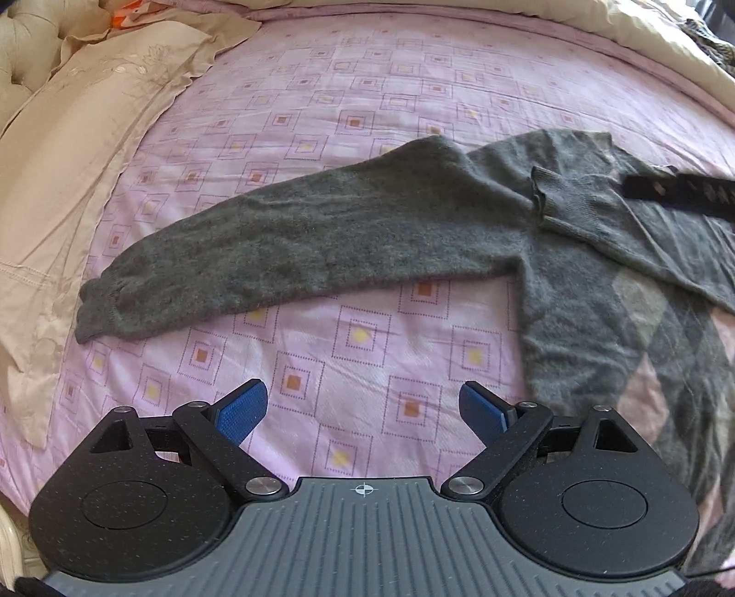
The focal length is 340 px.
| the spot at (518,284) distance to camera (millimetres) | 234 |
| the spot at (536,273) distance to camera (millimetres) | 238 |
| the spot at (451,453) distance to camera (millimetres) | 206 |
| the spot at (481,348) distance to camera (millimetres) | 228 |
